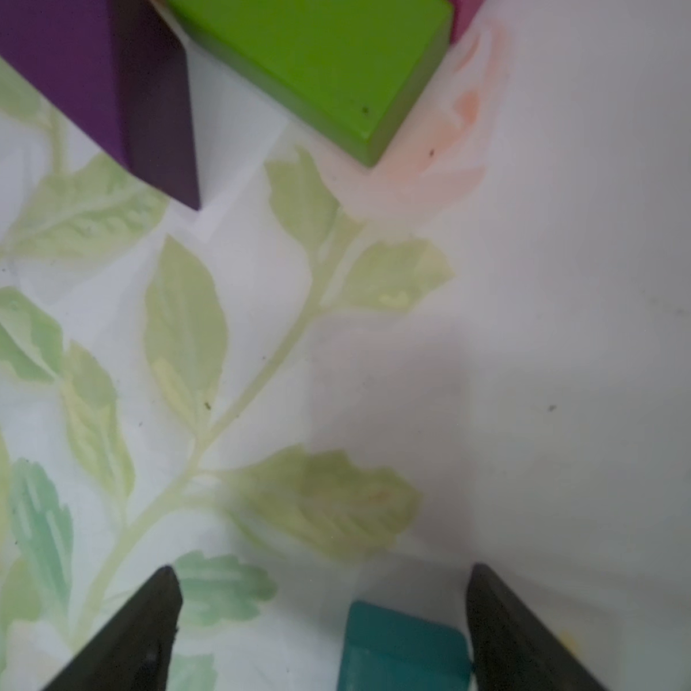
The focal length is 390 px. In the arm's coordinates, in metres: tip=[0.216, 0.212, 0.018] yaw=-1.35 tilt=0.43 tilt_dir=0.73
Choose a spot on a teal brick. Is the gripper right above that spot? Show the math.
Teal brick: at (403, 647)
Spot straight below the gripper: (331, 559)
Gap right in the picture ≈ 0.020 m
Gap up in the picture ≈ -0.011 m
Picture right, in the arm's axes = (cos(yaw), sin(yaw)) = (cos(-1.35), sin(-1.35)) = (0.219, -0.976)
Picture up, in the arm's axes = (-sin(yaw), cos(yaw)) = (0.976, 0.219)
Move = gap right × picture right + gap up × picture up = 0.020 × (0.219, -0.976) + (-0.011) × (0.976, 0.219) = (-0.006, -0.022) m
New position = tip + move = (0.216, 0.212) + (-0.006, -0.022) = (0.210, 0.190) m
Length of the move = √((-0.006)² + (-0.022)²) = 0.023 m
Lined up (within 0.02 m)? 0.023 ≥ 0.02, so no
